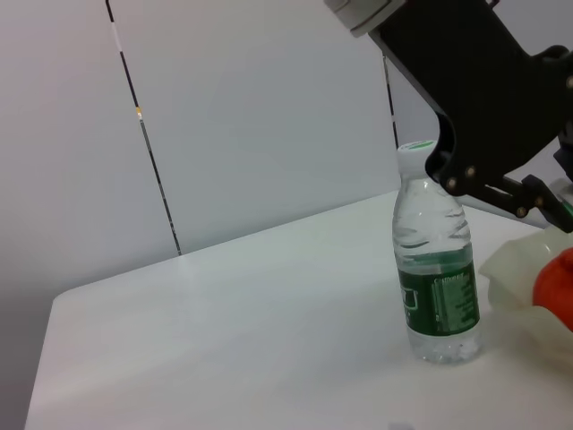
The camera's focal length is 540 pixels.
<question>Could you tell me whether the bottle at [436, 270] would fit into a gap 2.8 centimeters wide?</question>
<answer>no</answer>
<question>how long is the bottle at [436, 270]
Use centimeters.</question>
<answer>Probably 17.9 centimeters.</answer>
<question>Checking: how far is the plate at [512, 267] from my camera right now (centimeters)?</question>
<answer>I'd estimate 48.2 centimeters.</answer>
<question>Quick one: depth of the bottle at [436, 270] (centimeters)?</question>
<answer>Maybe 41.3 centimeters.</answer>
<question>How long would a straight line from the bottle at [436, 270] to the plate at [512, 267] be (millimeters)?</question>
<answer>Roughly 109 millimeters in a straight line.</answer>
